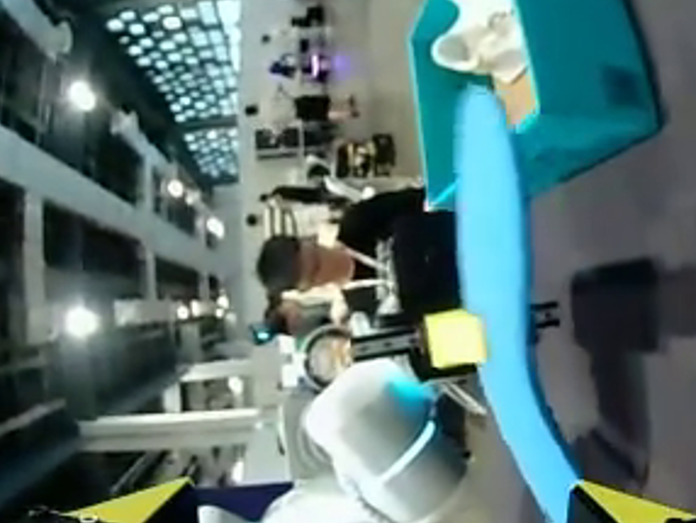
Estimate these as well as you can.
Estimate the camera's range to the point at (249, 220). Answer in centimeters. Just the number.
736.0
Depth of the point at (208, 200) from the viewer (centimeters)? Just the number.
784.2
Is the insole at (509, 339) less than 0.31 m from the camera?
Yes.
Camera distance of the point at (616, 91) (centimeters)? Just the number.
41.4
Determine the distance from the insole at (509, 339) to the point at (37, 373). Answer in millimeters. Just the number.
7015
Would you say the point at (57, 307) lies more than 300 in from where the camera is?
No.
